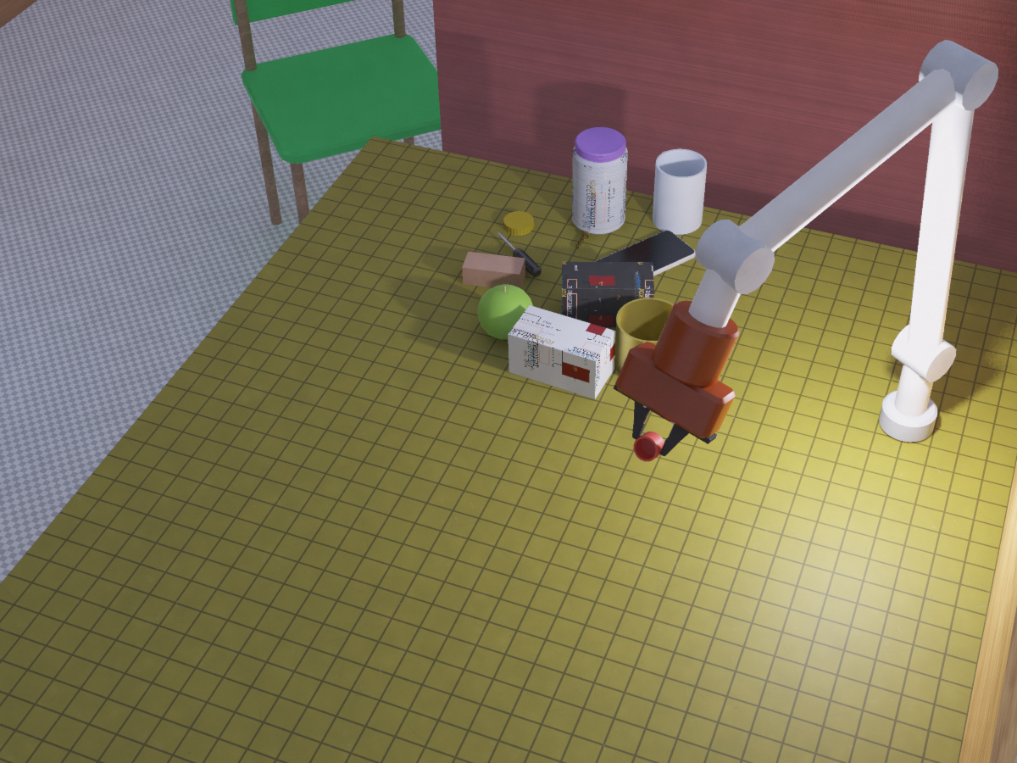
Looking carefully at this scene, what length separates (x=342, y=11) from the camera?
452.3 centimetres

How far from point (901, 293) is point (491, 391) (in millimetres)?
622

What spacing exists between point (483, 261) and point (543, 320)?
20.4 cm

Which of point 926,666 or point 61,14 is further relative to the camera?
point 61,14

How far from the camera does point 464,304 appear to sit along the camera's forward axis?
2.044 meters

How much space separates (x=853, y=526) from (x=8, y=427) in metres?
2.120

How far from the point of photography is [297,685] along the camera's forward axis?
1.571 metres

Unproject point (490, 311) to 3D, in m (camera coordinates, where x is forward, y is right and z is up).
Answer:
(1.941, -0.025, 0.096)

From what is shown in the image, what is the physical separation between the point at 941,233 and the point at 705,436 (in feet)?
1.286

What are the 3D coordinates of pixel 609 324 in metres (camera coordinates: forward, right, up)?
(1.996, 0.144, 0.081)

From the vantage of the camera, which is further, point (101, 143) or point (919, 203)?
point (101, 143)

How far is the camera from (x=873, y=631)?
160.8 centimetres

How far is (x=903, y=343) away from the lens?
1749 millimetres

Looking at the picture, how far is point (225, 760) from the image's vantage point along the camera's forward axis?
150.4cm

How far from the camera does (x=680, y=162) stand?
84.68 inches

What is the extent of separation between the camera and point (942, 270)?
5.344 feet
